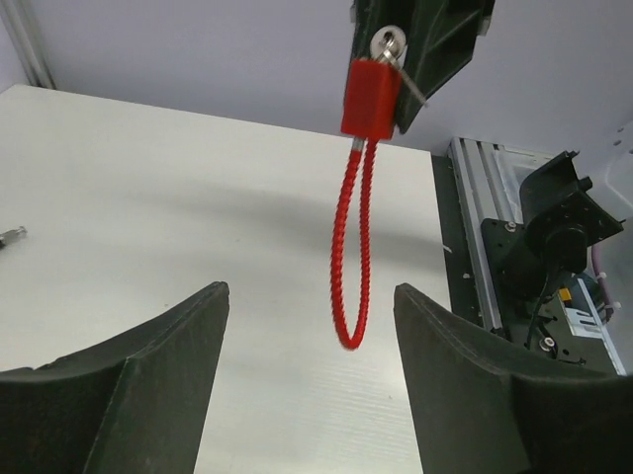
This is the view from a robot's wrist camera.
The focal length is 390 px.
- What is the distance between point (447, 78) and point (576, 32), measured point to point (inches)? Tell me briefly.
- My estimate is 19 inches.
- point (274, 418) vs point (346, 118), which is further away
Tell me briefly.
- Point (274, 418) is farther.
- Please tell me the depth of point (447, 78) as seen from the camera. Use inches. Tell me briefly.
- 8 inches from the camera.
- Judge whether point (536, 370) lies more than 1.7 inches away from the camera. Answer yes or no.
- Yes.
